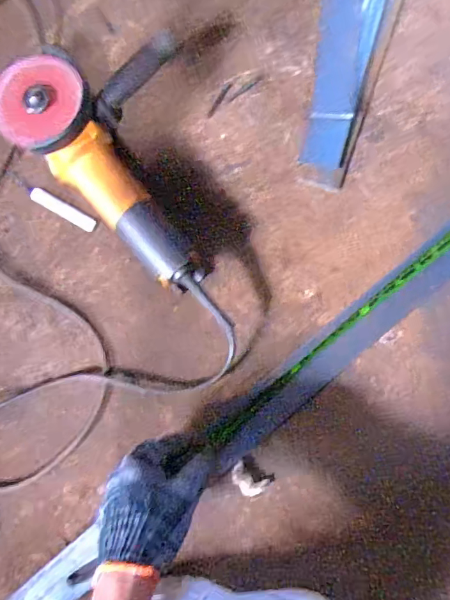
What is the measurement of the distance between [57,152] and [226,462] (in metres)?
0.381

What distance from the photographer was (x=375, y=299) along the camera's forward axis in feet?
1.625

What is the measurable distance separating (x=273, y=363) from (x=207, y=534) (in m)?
0.193

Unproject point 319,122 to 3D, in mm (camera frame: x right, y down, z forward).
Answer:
(114, -214, 533)

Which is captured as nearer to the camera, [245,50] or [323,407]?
[323,407]

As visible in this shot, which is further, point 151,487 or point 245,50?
point 245,50

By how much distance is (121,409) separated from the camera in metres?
0.502

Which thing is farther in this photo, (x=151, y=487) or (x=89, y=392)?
(x=89, y=392)

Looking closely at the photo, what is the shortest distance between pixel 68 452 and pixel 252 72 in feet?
1.667

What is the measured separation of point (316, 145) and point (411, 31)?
195 mm

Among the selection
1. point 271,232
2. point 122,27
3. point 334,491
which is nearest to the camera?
point 334,491

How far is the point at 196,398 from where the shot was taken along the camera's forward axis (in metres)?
0.492

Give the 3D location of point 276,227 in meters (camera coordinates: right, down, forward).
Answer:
(0.061, -0.086, 0.523)

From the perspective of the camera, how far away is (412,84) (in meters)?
0.541

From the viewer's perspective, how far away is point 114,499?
0.381 m

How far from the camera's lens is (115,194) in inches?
19.17

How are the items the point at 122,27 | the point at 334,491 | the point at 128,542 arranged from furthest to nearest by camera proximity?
the point at 122,27 > the point at 334,491 > the point at 128,542

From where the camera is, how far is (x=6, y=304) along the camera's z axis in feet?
1.755

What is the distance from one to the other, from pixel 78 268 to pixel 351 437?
0.372 metres

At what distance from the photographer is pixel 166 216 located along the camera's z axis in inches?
19.81

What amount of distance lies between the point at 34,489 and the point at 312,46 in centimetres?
62.8

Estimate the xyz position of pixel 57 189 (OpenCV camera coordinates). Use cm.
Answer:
(-20.8, -13.7, 54.8)

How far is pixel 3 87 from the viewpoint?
46.5cm
